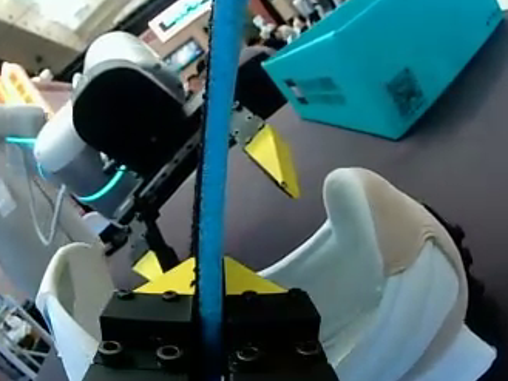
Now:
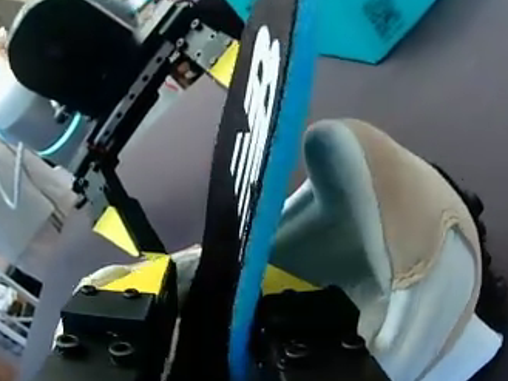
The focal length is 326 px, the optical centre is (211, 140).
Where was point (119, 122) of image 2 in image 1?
[163, 181]
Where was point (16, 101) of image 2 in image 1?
[66, 148]
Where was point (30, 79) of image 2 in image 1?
[87, 133]
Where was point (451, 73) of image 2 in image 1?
[462, 149]
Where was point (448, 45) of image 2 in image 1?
[463, 122]
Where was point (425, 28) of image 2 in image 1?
[444, 105]
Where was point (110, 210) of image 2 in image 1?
[150, 254]
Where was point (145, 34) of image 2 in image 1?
[193, 109]
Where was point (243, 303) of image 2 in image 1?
moved
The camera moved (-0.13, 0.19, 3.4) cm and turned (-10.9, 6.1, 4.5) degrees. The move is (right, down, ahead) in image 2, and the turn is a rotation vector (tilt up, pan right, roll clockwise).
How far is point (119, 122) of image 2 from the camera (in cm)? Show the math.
Match in image 1: (163, 181)
Lens distortion: small
Corrected for the turn = (163, 181) rotated by (10.9, -6.1, -4.5) degrees = (128, 124)
Parallax in x = 128 - 119 = 9 px, too small to triangulate
Depth by eye ~ 20.8 cm
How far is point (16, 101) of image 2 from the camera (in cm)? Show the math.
Match in image 1: (66, 148)
Lens distortion: too large to triangulate
Depth by eye ~ 30.7 cm
